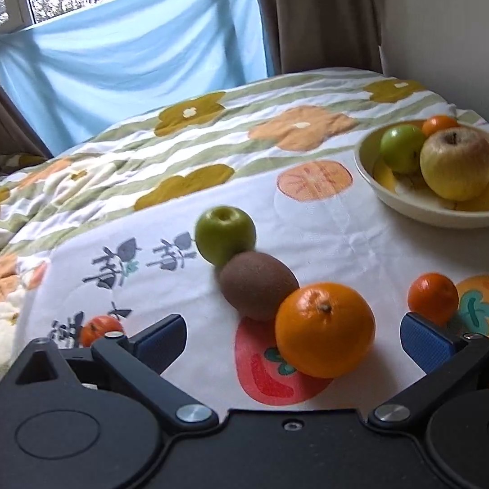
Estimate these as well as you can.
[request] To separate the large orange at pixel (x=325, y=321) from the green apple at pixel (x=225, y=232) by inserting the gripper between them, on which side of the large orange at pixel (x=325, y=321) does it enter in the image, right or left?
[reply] Left
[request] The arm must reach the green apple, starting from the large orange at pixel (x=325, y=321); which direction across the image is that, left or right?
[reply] Left
